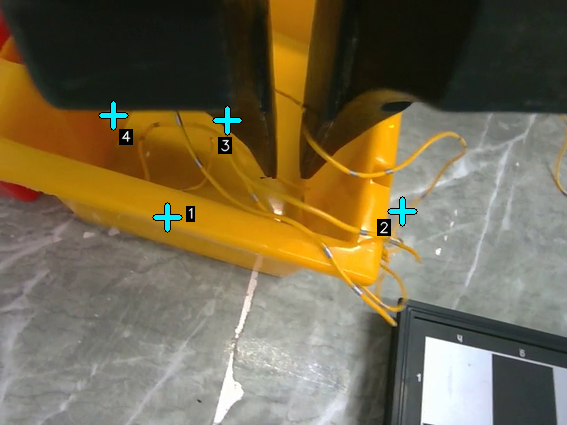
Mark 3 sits 85 millimetres from the camera.
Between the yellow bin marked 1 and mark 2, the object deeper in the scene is mark 2.
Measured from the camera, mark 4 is 159 millimetres away.
